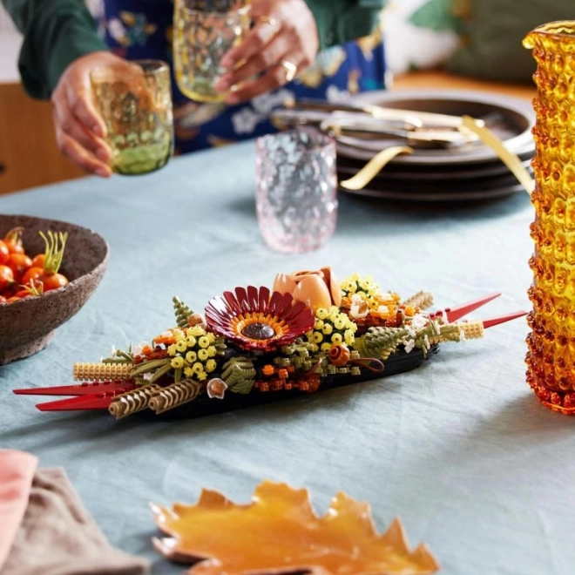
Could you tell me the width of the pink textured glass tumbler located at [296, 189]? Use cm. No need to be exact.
That'd be about 7 cm.

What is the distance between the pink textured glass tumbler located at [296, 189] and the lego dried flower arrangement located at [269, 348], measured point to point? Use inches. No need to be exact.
It's about 13 in.

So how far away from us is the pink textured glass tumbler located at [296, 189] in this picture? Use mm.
It's roughly 1304 mm from the lens.

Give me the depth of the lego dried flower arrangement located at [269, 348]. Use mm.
I'd estimate 1014 mm.

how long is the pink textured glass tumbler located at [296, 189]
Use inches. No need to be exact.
around 4 in

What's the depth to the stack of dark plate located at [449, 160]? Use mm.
1364 mm from the camera.

